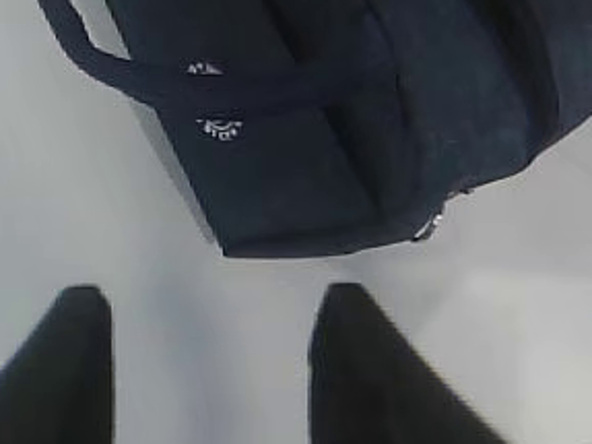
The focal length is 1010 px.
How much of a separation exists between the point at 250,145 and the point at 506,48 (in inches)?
4.56

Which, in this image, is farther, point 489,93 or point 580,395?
point 580,395

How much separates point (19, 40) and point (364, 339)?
0.41 m

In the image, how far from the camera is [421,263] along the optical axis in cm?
54.7

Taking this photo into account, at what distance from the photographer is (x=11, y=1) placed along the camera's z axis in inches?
18.54

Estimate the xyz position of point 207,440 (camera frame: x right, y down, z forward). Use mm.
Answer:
(-43, 104, 504)

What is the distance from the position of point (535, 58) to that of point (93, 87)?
20.9cm

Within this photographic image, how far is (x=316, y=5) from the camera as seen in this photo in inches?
15.14

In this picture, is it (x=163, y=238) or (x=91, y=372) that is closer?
(x=91, y=372)

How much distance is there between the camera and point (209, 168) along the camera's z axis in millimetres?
469

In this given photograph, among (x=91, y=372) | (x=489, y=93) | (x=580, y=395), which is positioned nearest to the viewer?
(x=91, y=372)

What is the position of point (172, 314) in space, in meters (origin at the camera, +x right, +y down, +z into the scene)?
(-0.060, 0.045, 0.498)

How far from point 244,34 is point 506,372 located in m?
0.25

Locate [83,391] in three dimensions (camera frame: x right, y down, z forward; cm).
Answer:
(-1.9, 1.5, 9.4)

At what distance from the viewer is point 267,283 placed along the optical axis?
1.694ft

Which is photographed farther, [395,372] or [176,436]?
[176,436]

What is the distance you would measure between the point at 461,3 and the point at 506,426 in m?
0.27

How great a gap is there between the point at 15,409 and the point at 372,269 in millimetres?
452

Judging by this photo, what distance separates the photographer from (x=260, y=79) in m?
0.41

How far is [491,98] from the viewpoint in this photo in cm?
38.8

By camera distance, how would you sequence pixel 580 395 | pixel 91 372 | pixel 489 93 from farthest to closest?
pixel 580 395 > pixel 489 93 > pixel 91 372

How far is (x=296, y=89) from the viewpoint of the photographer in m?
0.40

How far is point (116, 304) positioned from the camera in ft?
1.60
